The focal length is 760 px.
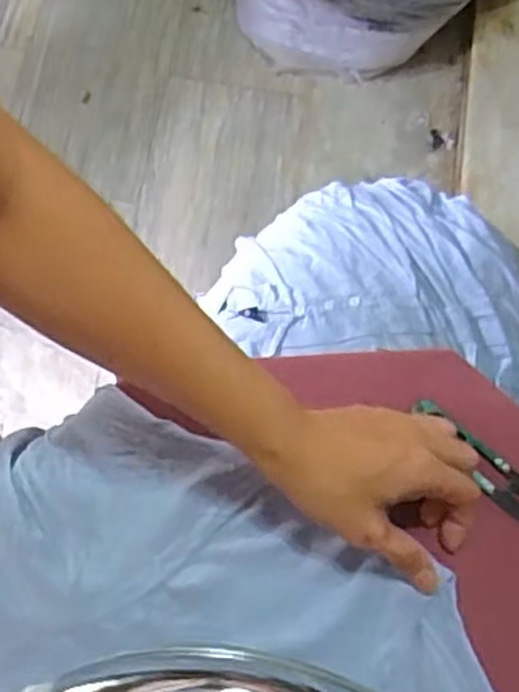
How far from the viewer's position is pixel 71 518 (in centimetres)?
50.7

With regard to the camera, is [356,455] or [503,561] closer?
[356,455]

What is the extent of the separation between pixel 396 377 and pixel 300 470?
13.3cm

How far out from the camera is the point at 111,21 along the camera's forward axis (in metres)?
1.492

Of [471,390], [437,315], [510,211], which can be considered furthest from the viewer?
[510,211]

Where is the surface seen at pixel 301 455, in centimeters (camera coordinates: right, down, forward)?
(2.2, 5.9, 44.1)

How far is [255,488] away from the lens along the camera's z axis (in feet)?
1.693

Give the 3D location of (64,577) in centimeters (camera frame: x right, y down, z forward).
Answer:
(-12.5, 14.5, 49.7)

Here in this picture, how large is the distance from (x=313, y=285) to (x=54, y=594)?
44.5 cm

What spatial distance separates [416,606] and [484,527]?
0.216ft

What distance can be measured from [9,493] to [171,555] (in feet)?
0.379

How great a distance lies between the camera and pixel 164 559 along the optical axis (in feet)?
1.644

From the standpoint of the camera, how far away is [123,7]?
1471 millimetres

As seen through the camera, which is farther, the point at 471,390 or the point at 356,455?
the point at 471,390

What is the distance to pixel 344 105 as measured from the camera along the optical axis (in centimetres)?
149.2

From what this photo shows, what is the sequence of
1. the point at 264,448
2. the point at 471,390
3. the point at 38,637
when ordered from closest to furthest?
1. the point at 264,448
2. the point at 38,637
3. the point at 471,390

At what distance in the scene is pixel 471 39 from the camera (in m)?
1.478

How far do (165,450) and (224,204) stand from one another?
107.4 cm

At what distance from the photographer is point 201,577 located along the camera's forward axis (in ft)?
1.649

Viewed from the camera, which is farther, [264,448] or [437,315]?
[437,315]

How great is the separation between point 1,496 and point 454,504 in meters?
0.288

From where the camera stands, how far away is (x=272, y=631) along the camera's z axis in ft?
1.622

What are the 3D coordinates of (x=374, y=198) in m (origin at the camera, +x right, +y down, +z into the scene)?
(0.139, -0.181, 0.929)
